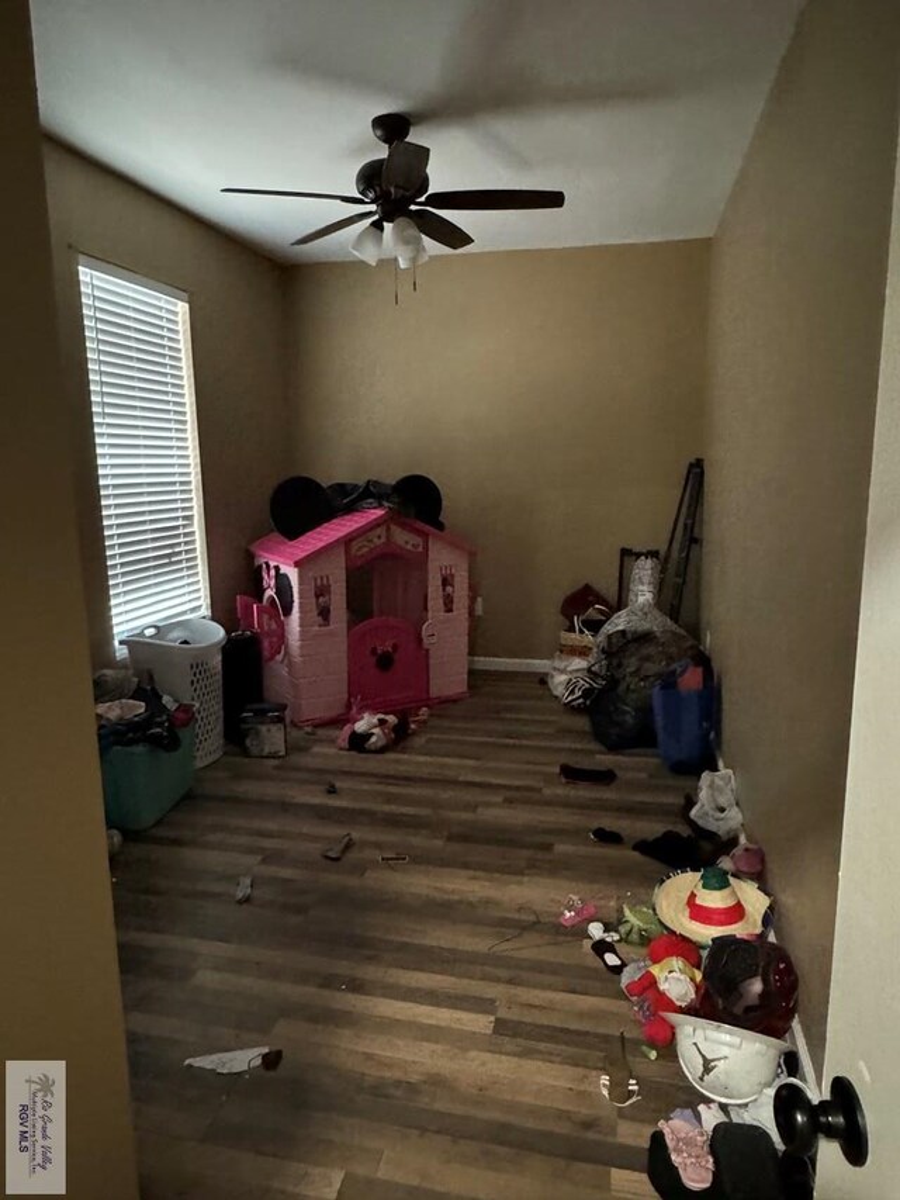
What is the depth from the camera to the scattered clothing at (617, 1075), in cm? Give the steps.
Edges: (619, 1033), (638, 1101)
True span across the line of sight: about 15.4 cm
Span in the image = sqrt((638 - 619)^2 + (1101 - 1033)^2) = 71 px
Focal length: about 720 px
Depth = focal length * true span / span in the image = 720 * 15.4 / 71 = 156.2 cm
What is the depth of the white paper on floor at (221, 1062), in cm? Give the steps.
Edges: (183, 1065), (268, 1051)
True span across the line of sight: about 19.7 cm
Span in the image = sqrt((268 - 183)^2 + (1065 - 1051)^2) = 86 px
Depth = focal length * true span / span in the image = 720 * 19.7 / 86 = 164.9 cm
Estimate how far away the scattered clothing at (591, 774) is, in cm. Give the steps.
Edges: (558, 772), (616, 779)
True span across the line of sight: about 25.2 cm
Span in the image = sqrt((616 - 558)^2 + (779 - 772)^2) = 58 px
Depth = focal length * true span / span in the image = 720 * 25.2 / 58 = 312.8 cm
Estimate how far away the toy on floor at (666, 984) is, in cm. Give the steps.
Edges: (662, 933), (662, 1048)
True span across the line of sight: about 28.6 cm
Span in the image = 1048 - 933 = 115 px
Depth = focal length * true span / span in the image = 720 * 28.6 / 115 = 179.1 cm
